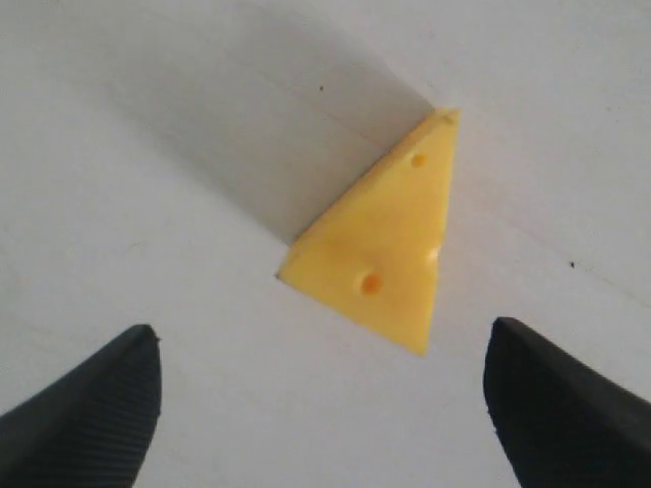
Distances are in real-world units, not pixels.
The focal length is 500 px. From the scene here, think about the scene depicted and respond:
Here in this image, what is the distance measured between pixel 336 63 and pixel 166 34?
0.058 meters

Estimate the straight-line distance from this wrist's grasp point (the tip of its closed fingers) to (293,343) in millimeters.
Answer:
67

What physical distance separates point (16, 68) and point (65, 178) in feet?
0.132

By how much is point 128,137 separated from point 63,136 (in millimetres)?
23

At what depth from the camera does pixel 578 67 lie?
16.4cm

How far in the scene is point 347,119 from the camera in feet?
0.561

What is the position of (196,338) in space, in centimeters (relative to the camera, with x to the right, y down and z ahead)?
(-4.7, 4.3, 18.7)

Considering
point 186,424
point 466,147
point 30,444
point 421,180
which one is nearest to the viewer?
point 30,444

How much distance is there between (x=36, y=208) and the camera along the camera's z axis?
18.3 centimetres

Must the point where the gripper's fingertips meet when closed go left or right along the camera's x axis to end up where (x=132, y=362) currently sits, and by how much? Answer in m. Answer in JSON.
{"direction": "left", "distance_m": 0.038}

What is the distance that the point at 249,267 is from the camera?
0.182 m

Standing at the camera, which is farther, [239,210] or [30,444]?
[239,210]

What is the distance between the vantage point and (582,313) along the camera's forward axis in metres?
0.177

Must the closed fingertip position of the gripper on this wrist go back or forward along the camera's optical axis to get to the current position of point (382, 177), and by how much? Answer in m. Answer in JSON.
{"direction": "forward", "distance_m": 0.021}

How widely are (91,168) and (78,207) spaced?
1.5cm

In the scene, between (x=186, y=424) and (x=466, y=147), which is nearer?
(x=466, y=147)

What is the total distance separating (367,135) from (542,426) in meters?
0.106

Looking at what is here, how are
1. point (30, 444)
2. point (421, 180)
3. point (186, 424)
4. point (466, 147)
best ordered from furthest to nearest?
point (186, 424)
point (466, 147)
point (421, 180)
point (30, 444)

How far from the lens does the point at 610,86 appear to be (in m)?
0.165

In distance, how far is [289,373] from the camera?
187 millimetres

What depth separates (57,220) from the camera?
7.20 inches

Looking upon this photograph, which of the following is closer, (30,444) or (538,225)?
(30,444)

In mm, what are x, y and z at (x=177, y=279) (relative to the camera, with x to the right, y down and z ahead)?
(-54, 21, 184)

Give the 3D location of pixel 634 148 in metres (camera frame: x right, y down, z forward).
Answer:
(0.102, -0.024, 0.167)

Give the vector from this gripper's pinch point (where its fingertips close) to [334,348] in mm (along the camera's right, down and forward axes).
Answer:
(4, 15, 65)

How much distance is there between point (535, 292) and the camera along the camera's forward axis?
0.177m

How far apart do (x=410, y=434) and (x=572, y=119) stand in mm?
126
